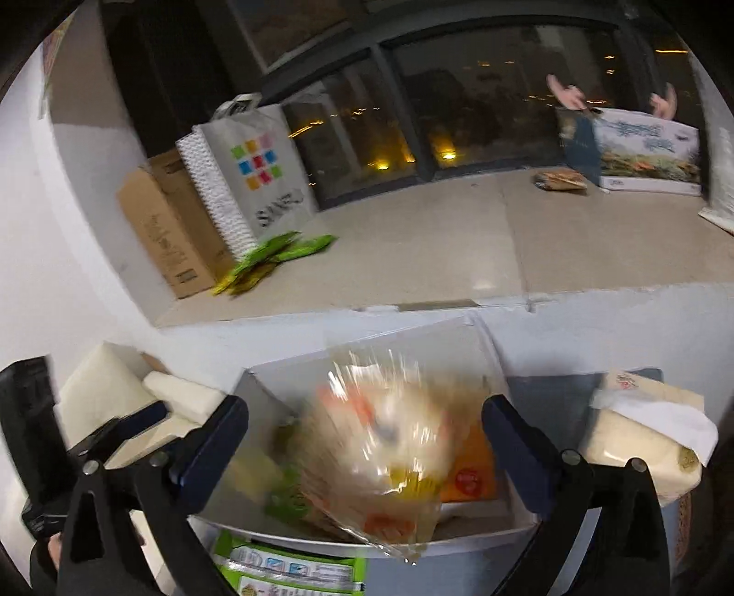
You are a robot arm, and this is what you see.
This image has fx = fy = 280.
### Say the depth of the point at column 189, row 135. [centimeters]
Roughly 47.7 cm.

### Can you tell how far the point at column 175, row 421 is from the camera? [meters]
It's about 0.927 m away.

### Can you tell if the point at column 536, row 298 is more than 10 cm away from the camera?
Yes.

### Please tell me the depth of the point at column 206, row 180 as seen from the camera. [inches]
I'd estimate 22.3 in.

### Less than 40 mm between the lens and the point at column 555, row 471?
No.

